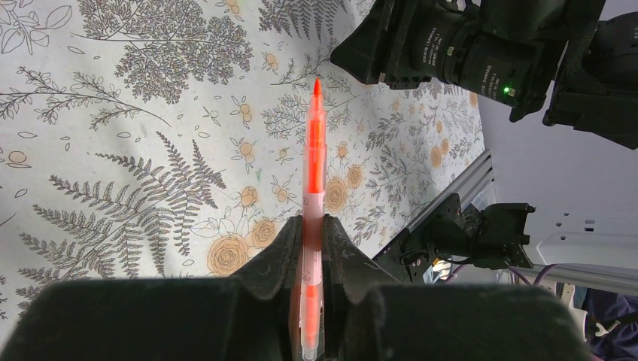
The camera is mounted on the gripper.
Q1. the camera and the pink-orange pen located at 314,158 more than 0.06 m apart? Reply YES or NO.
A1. YES

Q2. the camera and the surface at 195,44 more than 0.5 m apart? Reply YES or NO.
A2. NO

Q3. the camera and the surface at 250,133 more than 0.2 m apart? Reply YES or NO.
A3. YES

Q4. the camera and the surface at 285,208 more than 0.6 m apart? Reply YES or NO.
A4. NO

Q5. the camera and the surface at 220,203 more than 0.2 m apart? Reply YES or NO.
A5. YES

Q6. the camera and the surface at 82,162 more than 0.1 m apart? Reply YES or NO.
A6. YES

